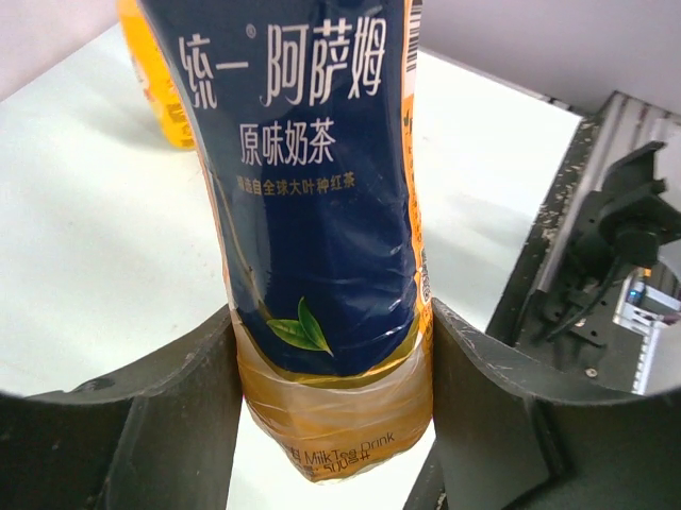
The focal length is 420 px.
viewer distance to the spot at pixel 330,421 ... 10.8cm
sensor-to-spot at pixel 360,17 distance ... 6.8cm
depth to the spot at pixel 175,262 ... 46.4cm
